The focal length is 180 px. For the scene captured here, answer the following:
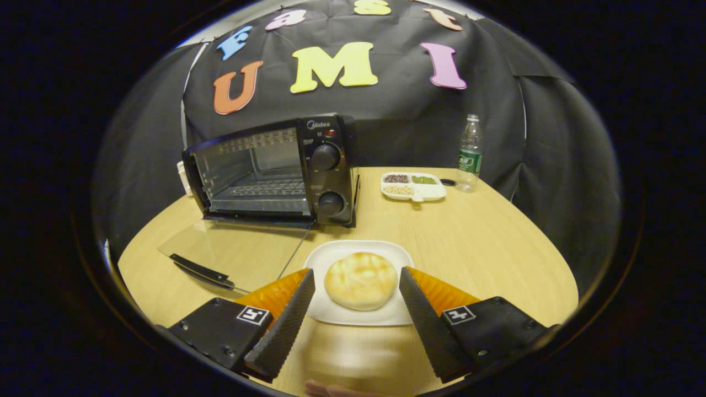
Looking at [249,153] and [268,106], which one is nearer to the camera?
[249,153]

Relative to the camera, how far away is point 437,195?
0.367 m

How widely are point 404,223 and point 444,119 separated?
0.524 meters

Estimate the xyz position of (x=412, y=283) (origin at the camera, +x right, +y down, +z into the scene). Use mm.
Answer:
(43, 69, 115)

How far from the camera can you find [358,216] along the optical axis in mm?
340

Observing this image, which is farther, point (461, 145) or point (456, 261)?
point (461, 145)

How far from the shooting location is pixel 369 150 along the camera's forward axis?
62.1 cm

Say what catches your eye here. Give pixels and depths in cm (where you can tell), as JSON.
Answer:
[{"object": "black electric oven", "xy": [276, 171], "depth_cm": 46.9}, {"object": "white plate", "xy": [331, 315], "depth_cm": 15.3}, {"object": "divided snack dish", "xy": [413, 186], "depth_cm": 41.4}, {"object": "water bottle", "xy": [469, 153]}, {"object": "round bread bun", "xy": [360, 280], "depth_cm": 16.3}]

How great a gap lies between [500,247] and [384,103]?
607mm

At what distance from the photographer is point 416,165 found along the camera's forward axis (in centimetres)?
63.4

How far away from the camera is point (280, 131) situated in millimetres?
216

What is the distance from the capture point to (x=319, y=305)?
165 millimetres

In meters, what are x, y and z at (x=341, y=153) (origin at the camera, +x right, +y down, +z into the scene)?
(-0.017, -0.074, 0.225)

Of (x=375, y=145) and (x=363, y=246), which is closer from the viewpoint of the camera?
(x=363, y=246)

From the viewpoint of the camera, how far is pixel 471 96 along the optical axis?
0.463 meters

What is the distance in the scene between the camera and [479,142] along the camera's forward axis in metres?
0.324

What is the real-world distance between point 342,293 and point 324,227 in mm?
167

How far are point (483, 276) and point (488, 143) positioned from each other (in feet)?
2.166
